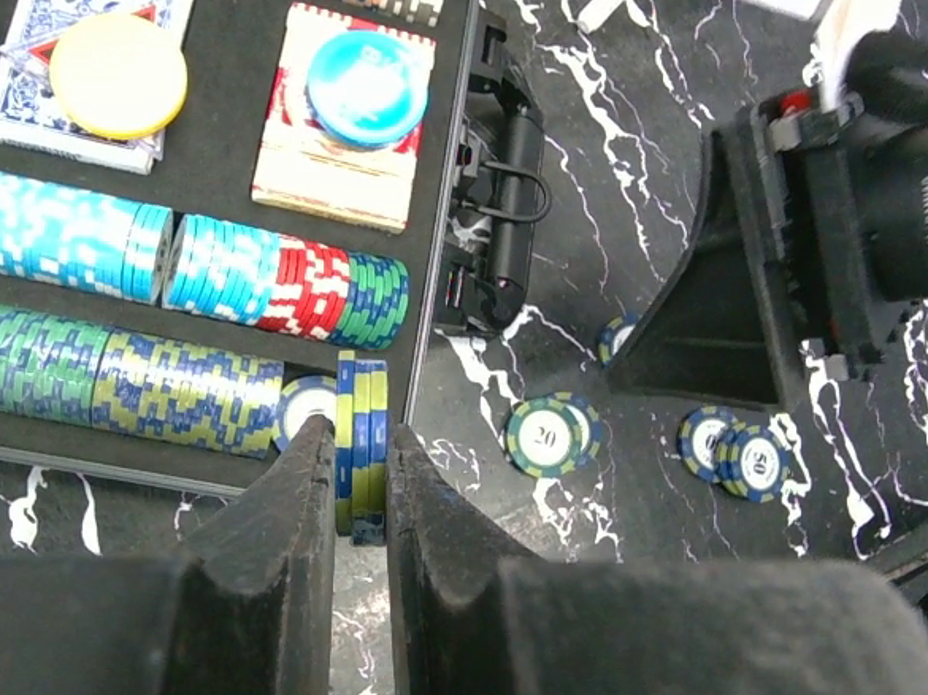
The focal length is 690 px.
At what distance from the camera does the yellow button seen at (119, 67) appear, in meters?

Roughly 0.260 meters

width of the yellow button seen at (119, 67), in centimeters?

Roughly 5.0 centimeters

